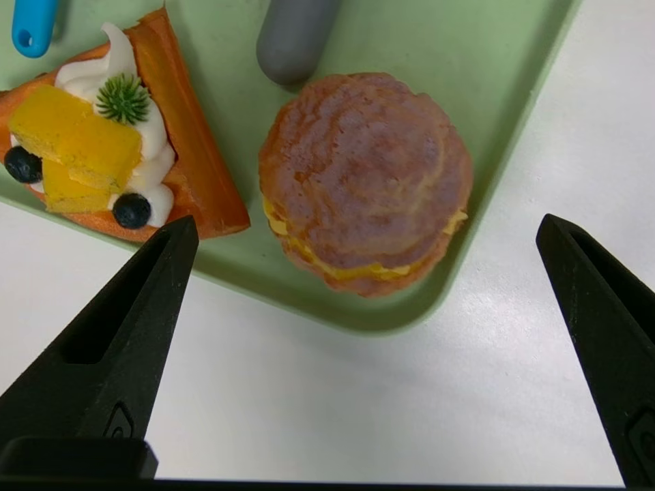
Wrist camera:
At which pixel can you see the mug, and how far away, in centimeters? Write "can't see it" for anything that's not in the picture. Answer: can't see it
Is the separation between the bun and the camera under 6 centimeters? Write "can't see it" for anything that's not in the picture. Answer: Nope.
